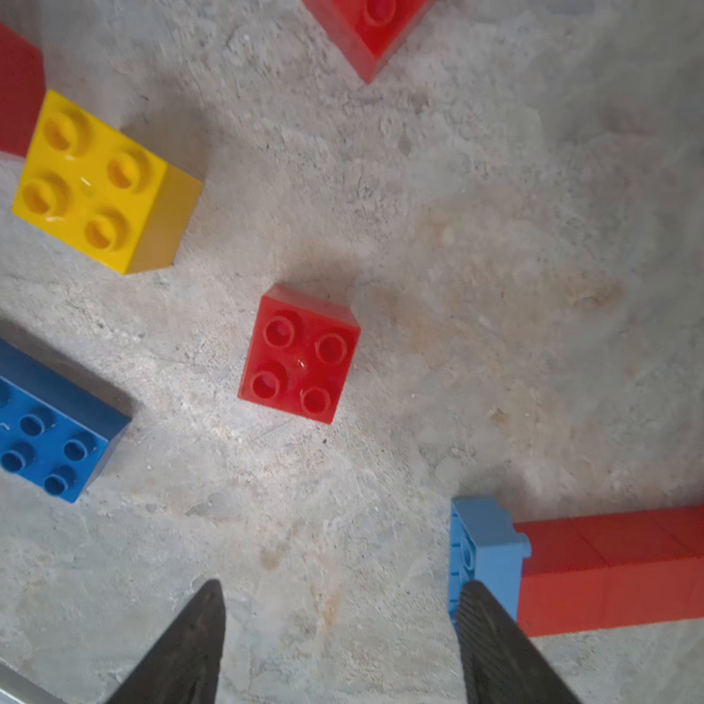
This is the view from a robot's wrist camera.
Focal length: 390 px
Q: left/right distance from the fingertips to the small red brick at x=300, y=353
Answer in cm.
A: Left by 1.4 centimeters.
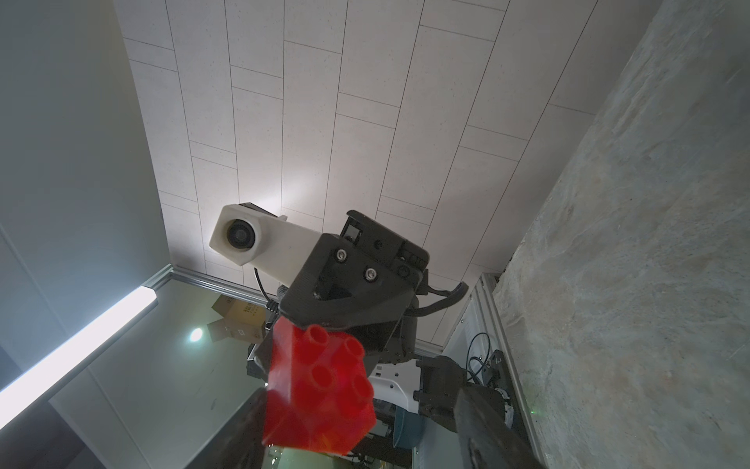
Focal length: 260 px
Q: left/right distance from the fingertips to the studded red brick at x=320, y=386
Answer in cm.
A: Left by 1.5 centimeters.
